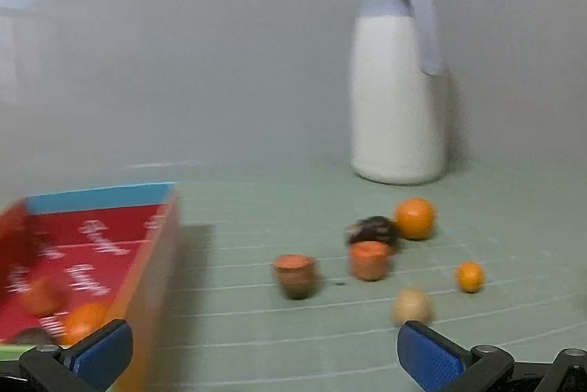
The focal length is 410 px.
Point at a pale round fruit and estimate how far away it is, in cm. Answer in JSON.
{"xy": [413, 306], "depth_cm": 22.8}
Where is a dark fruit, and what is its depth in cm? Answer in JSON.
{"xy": [371, 229], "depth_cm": 31.0}
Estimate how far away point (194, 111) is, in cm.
57.0
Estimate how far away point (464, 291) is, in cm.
26.7
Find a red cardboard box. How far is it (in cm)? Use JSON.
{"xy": [153, 264], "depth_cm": 24.6}
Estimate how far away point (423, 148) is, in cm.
46.2
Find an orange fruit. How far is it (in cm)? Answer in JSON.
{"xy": [85, 319], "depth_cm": 20.1}
